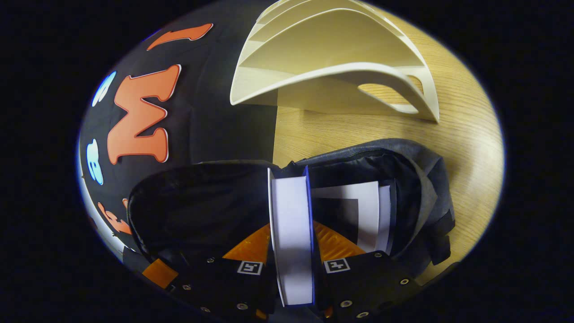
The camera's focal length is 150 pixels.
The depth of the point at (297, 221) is 11cm.
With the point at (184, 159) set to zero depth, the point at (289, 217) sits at -25cm.
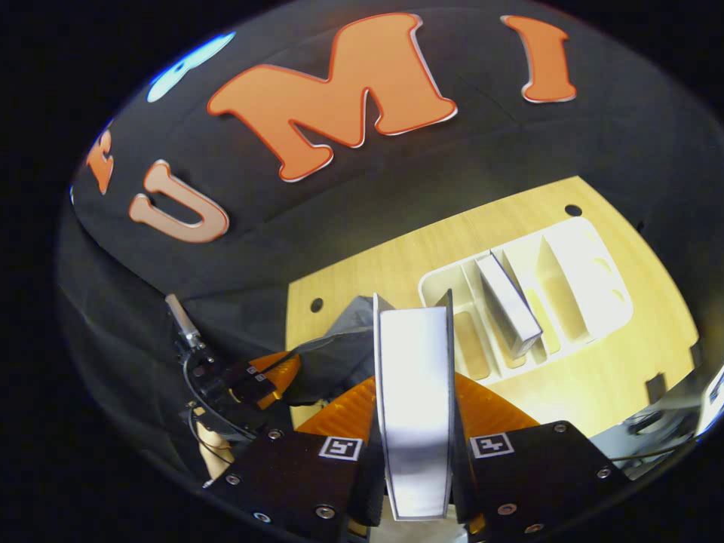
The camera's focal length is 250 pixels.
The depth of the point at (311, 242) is 67cm.
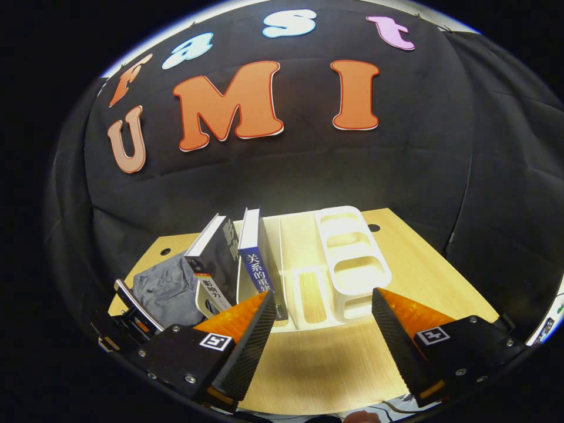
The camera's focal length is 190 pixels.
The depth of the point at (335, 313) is 32cm.
